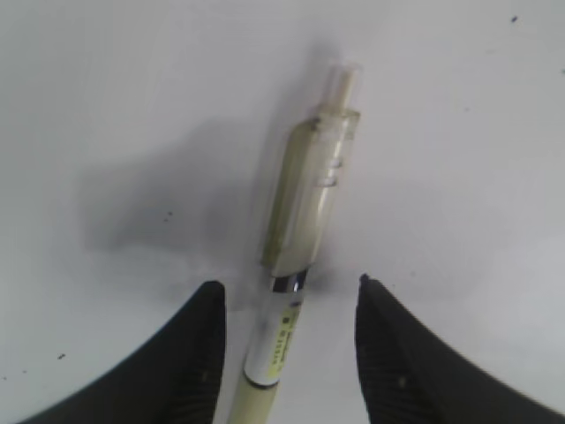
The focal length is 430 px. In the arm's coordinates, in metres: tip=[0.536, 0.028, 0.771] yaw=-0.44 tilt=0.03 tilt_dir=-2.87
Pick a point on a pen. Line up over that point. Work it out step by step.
Pen: pixel (297, 256)
Spot straight below the gripper: (291, 310)
Error right in the picture ≈ 0.001 m
Error up in the picture ≈ 0.017 m
Picture right, in the arm's axes = (cos(yaw), sin(yaw)) = (cos(-0.44), sin(-0.44)) = (0.905, -0.426)
Picture up, in the arm's axes = (-sin(yaw), cos(yaw)) = (0.426, 0.905)
Move = error right × picture right + error up × picture up = 0.001 × (0.905, -0.426) + 0.017 × (0.426, 0.905) = (0.008, 0.015) m
Target = tip + move = (0.536, 0.028) + (0.008, 0.015) = (0.544, 0.043) m
Length of the move = √(0.008² + 0.015²) = 0.017 m
Lined up before moving (within 0.02 m)? 0.017 < 0.02, so yes
